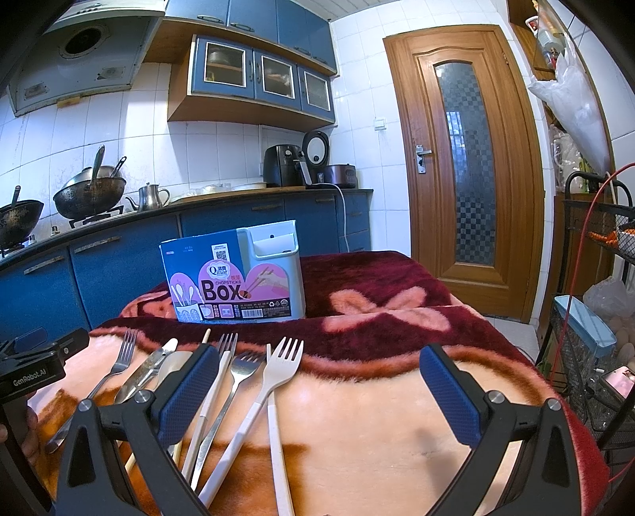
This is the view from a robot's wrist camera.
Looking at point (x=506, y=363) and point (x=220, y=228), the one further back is point (x=220, y=228).
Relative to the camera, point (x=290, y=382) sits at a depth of 17.9 centimeters.
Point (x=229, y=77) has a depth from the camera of 83.9 centimeters.
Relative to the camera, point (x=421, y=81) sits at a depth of 103.9 centimeters.
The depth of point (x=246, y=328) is 27.0 centimeters.
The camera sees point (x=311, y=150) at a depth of 149.8 centimeters.
